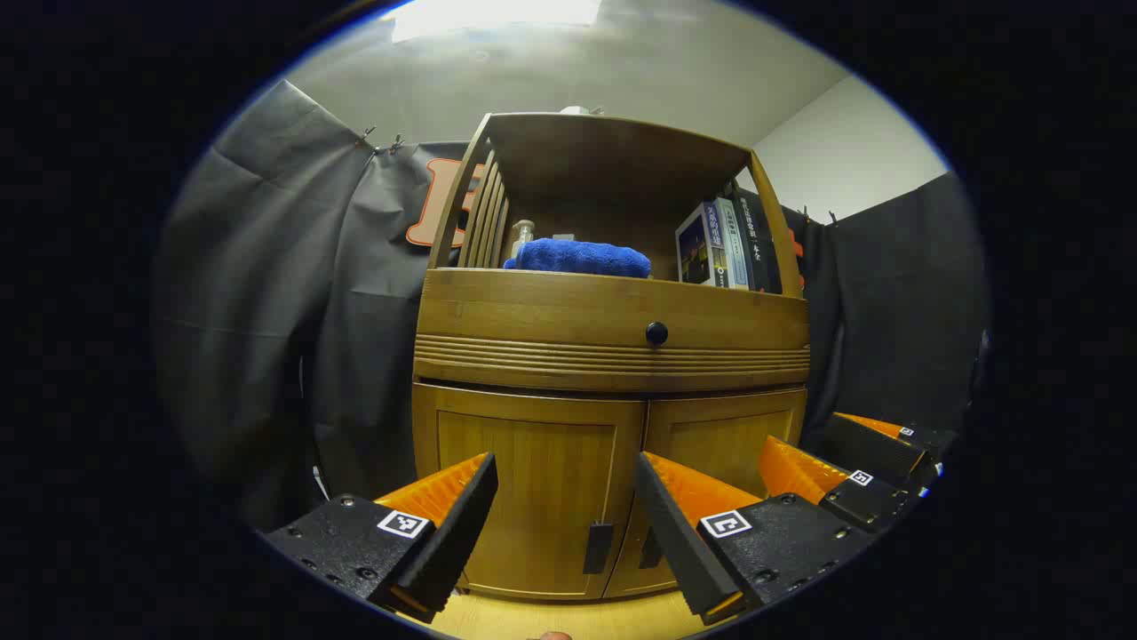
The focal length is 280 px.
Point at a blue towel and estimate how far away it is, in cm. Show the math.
Pixel: (546, 254)
Edges: (518, 253), (649, 261)
Apparent size = √((649 − 518)² + (261 − 253)²) = 131 px
Real size ≈ 17.6 cm
Distance = focal length × real size / apparent size = 280 × 17.6 / 131 = 37.6 cm
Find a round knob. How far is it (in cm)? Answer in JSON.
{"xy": [657, 330], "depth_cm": 29.3}
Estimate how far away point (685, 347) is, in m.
0.30
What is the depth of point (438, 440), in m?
0.28
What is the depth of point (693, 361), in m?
0.30
